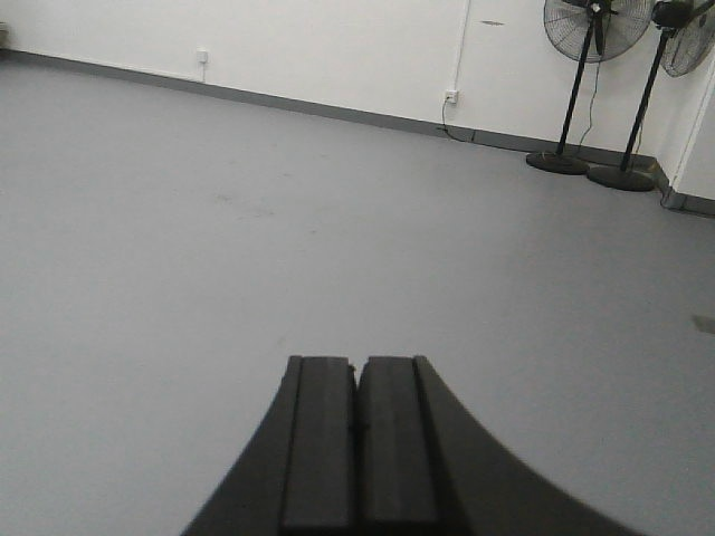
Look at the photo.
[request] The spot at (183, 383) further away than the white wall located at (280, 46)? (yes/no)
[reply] no
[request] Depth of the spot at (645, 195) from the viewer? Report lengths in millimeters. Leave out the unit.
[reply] 3221
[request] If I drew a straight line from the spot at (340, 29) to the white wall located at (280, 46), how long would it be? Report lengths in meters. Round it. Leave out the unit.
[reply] 0.50
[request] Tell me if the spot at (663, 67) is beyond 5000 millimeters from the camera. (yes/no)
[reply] no
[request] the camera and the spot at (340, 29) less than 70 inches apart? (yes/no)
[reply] no
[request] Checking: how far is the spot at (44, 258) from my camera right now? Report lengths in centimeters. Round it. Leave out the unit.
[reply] 194
